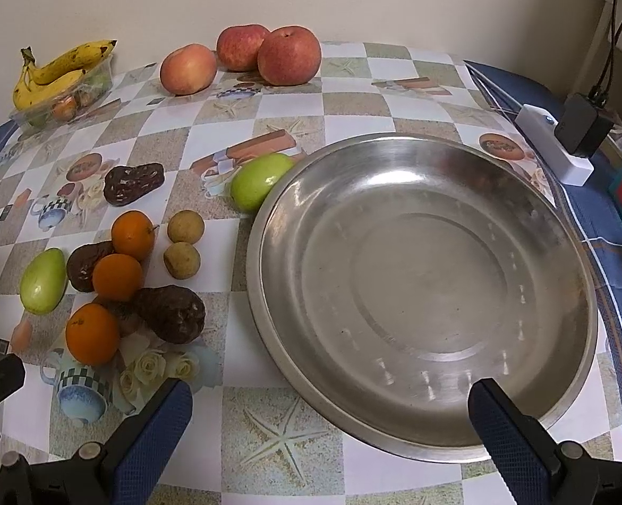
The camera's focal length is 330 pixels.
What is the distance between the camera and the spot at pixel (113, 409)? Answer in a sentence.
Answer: In this image, the depth of the spot at pixel (113, 409) is roughly 6.2 in.
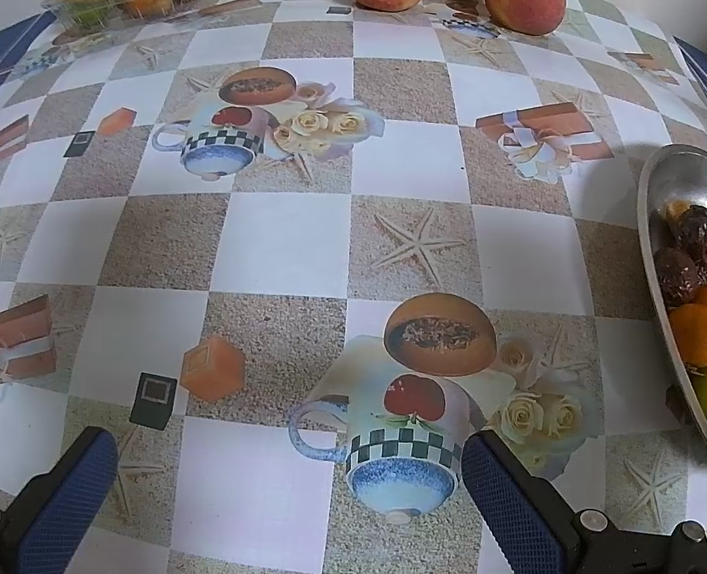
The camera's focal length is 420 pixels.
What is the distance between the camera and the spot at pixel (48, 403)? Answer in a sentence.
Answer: In this image, the depth of the spot at pixel (48, 403) is roughly 6.3 in.
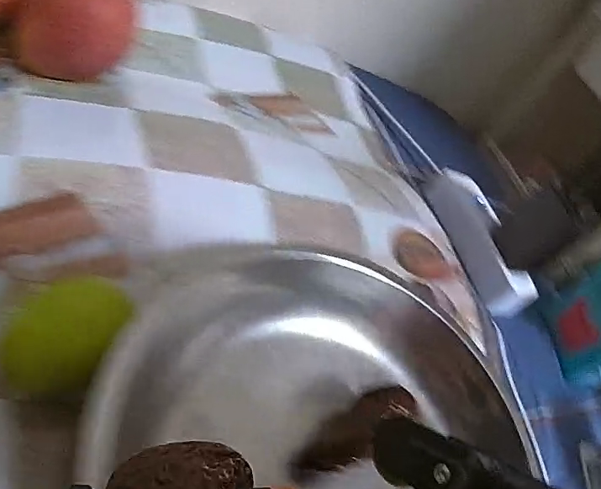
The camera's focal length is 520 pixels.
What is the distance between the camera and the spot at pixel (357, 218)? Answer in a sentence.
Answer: In this image, the depth of the spot at pixel (357, 218) is roughly 12.7 in.
